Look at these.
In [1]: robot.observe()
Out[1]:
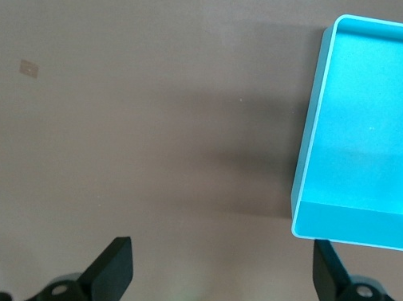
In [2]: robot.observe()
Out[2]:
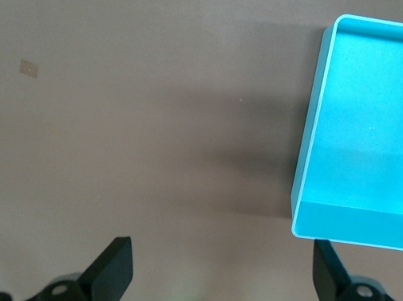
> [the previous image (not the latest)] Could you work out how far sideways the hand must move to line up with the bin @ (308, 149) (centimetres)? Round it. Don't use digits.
ten centimetres to the right
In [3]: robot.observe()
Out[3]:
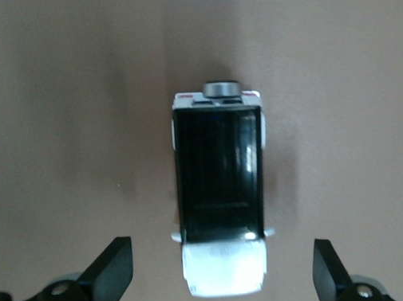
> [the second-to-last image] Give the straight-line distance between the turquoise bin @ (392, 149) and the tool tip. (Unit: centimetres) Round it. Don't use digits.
forty-five centimetres
